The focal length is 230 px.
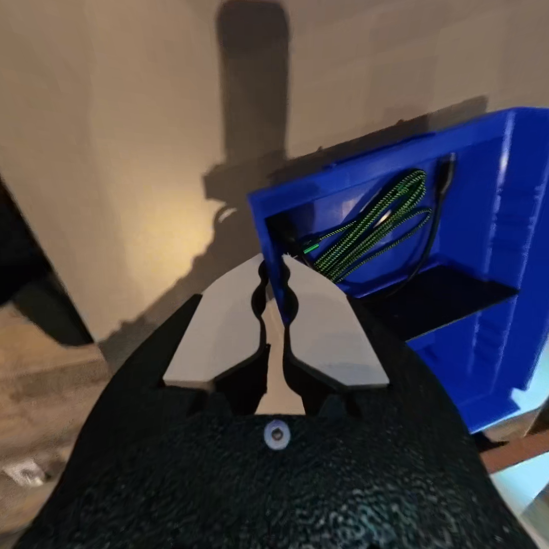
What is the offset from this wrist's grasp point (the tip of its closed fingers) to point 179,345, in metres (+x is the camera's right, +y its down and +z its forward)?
(-0.031, 0.032, -0.070)

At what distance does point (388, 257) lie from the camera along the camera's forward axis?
0.835 feet

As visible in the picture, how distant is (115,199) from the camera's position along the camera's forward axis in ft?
0.581

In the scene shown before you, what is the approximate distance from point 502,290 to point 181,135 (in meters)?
0.301

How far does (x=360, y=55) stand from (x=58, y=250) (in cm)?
27.9

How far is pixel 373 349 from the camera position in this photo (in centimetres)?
7.3

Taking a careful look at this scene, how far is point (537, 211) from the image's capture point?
0.173 meters

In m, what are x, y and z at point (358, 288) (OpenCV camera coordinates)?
(0.096, 0.016, 0.262)

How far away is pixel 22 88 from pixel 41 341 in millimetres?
1146

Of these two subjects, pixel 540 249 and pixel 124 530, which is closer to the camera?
pixel 124 530

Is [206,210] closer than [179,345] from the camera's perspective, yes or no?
No

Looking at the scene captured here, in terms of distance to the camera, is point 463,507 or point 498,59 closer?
point 463,507

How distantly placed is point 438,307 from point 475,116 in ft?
0.595

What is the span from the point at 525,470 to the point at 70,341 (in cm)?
82.3

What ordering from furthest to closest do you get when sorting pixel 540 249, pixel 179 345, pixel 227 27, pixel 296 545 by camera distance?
pixel 540 249
pixel 227 27
pixel 179 345
pixel 296 545

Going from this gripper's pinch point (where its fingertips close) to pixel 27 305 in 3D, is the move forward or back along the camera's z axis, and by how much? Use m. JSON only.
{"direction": "forward", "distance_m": 0.098}

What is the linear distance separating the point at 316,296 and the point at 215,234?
0.452 feet

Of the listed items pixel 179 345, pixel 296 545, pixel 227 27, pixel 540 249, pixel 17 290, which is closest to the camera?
pixel 296 545

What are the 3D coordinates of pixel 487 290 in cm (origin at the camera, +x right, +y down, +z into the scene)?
(19.8, 1.5, 21.4)

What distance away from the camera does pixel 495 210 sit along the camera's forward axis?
0.199 metres

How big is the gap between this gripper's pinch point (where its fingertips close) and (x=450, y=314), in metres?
0.173

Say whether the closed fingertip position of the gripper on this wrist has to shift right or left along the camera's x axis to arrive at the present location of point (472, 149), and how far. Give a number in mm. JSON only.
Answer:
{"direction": "right", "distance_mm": 170}

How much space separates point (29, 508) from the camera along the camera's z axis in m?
1.270

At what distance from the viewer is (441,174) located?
216mm

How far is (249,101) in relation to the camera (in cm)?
17.1

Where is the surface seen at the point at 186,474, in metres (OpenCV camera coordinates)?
(-0.017, 0.038, 0.044)

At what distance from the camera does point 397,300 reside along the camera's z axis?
238 millimetres
